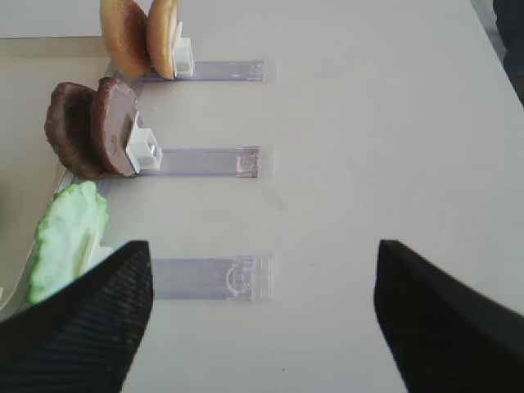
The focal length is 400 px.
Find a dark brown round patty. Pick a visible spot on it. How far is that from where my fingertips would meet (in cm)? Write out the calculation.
Where the fingertips would meet: at (262, 265), depth ≈ 12.2 cm
Dark brown round patty: at (115, 102), depth ≈ 35.1 cm
Ahead = object depth - fingertip depth = 35.1 - 12.2 = 22.9 cm
Right of the fingertips ≈ -12.9 cm
Down from the fingertips ≈ -9.6 cm
Straight-line distance = √(ahead² + right² + down²) = √(22.9² + (-12.9)² + (-9.6)²) = 28.0 cm
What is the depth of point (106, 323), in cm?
9.1
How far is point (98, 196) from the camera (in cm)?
32.3
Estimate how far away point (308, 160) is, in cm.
40.9
